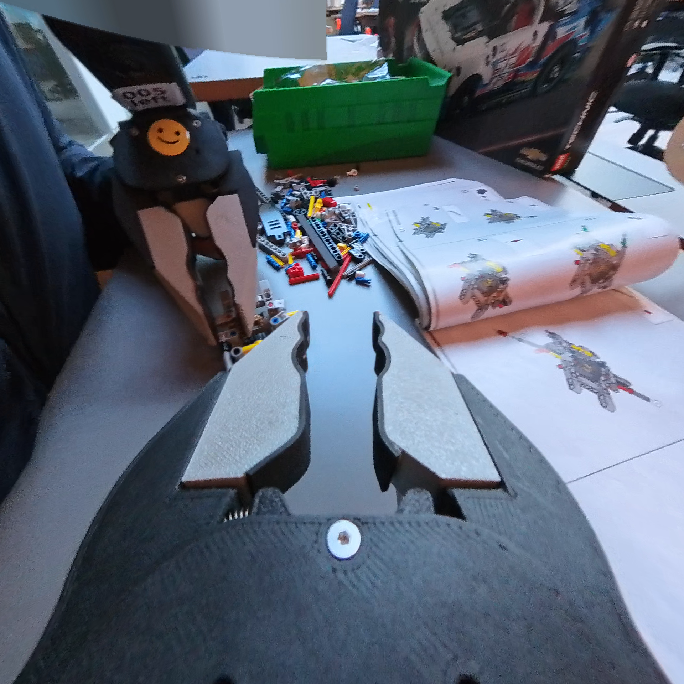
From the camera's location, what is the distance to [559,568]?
0.163 feet

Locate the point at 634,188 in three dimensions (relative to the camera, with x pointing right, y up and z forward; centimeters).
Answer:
(38.6, 20.3, 37.8)

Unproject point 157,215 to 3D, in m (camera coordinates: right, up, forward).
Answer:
(-0.125, 0.086, 0.196)

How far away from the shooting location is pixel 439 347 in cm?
21.9

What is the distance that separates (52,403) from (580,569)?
296 millimetres

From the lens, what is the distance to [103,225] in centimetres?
31.3

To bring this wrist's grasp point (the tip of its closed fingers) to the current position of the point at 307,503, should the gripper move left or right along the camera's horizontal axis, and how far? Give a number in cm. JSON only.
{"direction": "left", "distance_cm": 1.9}

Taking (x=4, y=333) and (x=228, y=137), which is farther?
(x=228, y=137)

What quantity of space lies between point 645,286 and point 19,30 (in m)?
5.323

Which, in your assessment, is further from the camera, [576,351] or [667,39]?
[667,39]

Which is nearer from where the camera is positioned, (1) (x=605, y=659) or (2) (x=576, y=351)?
(1) (x=605, y=659)

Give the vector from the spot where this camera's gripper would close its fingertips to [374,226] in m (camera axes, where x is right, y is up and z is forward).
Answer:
(0.039, 0.123, 0.189)

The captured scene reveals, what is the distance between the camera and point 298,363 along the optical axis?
3.99 inches

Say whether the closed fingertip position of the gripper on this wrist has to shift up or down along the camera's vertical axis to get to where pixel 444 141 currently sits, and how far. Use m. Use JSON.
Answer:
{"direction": "up", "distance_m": 0.355}

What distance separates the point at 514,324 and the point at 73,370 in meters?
0.351

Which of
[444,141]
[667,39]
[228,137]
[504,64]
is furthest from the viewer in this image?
[667,39]

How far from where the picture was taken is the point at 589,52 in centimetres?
32.2

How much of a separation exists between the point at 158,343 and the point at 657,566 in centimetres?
33.2

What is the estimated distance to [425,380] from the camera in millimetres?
91

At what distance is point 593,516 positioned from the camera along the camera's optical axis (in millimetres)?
144

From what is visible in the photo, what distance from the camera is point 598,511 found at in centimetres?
14.5

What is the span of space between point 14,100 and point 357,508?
344mm

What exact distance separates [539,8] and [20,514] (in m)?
0.681

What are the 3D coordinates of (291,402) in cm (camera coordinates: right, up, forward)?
(-1.5, -1.8, 8.3)

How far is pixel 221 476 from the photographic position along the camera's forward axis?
2.50 inches

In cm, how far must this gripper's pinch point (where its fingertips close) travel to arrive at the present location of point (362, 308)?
10.7

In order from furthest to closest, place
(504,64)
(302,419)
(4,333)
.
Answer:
(504,64)
(4,333)
(302,419)
